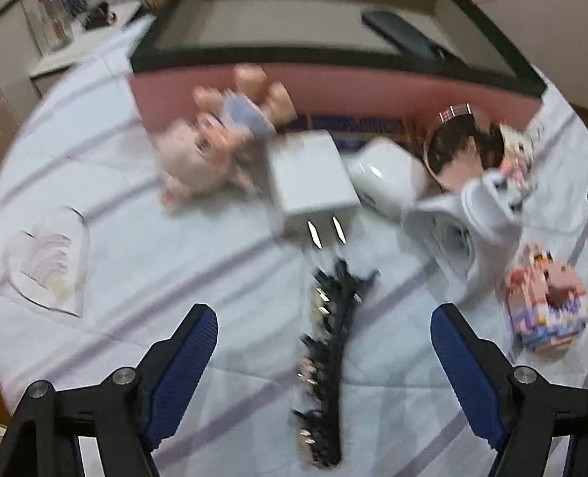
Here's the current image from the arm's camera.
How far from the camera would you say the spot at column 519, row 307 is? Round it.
It's 0.14 meters away.
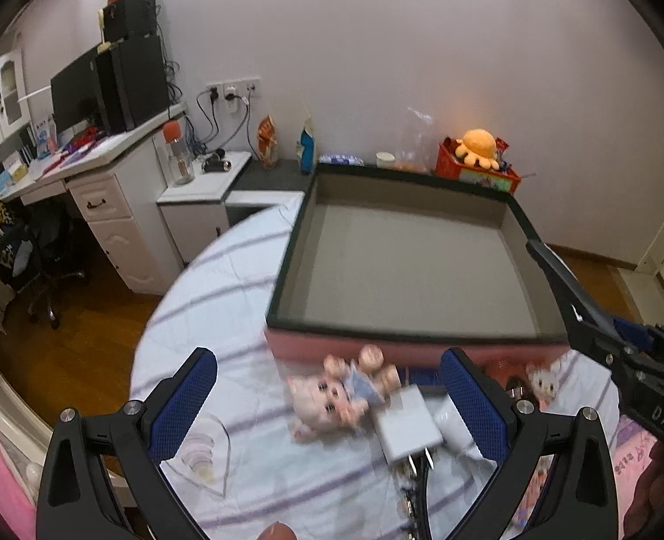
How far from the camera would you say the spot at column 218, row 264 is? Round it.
It's 0.28 meters away.
